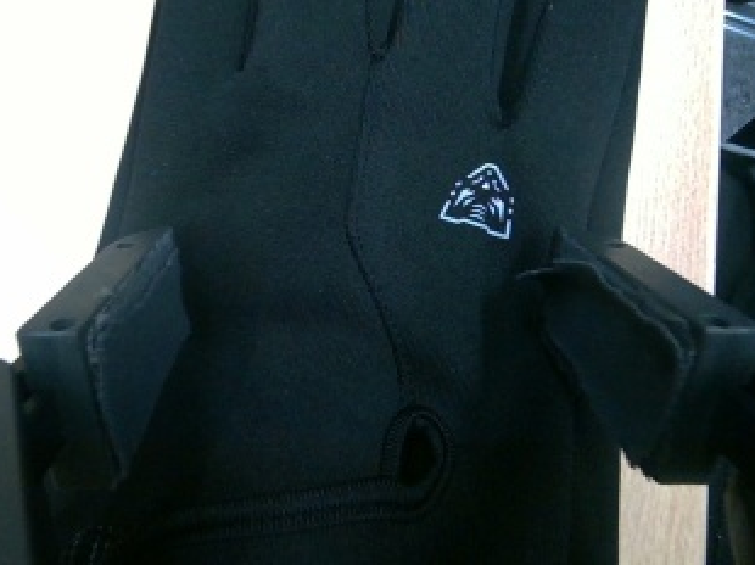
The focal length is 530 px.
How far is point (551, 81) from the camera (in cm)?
10.8
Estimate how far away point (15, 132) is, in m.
0.116
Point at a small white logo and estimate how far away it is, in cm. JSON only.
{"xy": [481, 203], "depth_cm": 10.2}
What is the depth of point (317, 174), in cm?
9.8
